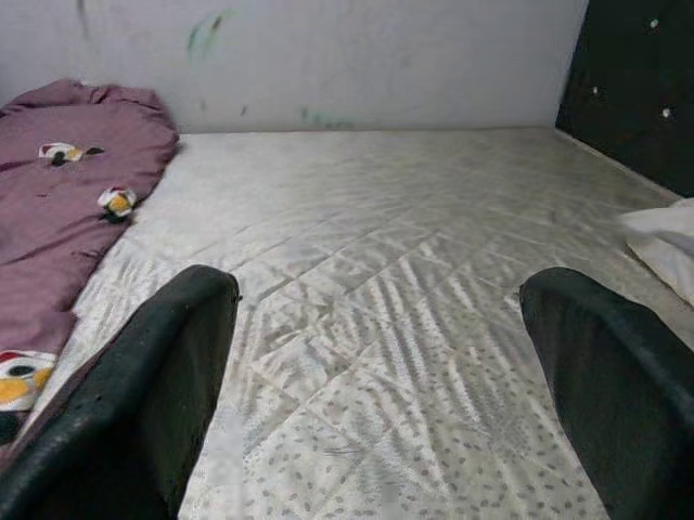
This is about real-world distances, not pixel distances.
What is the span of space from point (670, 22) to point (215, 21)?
109.7 cm

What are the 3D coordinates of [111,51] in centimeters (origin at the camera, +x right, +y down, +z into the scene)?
(-62.4, -54.2, 116.6)

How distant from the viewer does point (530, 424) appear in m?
0.488

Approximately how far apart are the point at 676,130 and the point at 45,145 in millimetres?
1443

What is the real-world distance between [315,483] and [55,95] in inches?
47.08

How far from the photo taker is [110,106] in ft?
3.746

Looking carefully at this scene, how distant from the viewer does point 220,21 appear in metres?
1.168

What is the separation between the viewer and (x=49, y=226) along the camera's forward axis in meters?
0.774

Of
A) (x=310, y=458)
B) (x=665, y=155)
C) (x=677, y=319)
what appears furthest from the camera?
(x=665, y=155)

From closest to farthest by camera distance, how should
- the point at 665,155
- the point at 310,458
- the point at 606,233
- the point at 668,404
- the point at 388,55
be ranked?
1. the point at 668,404
2. the point at 310,458
3. the point at 606,233
4. the point at 665,155
5. the point at 388,55

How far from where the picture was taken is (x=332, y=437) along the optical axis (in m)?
0.470

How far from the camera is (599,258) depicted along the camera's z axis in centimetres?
78.0

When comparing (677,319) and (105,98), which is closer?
(677,319)

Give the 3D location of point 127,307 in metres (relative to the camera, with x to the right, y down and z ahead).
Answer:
(-0.319, 0.075, 0.641)

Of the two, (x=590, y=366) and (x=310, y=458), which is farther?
(x=310, y=458)

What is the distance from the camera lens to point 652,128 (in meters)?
1.060

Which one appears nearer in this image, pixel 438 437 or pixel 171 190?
pixel 438 437

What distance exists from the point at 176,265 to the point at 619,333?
73.2 cm

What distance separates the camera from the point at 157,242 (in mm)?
791

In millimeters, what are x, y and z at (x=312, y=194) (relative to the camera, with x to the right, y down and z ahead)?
(-75, -134, 964)

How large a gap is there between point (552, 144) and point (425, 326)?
920mm

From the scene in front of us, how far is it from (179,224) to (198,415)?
2.682 feet

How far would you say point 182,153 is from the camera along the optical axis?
114.8 centimetres
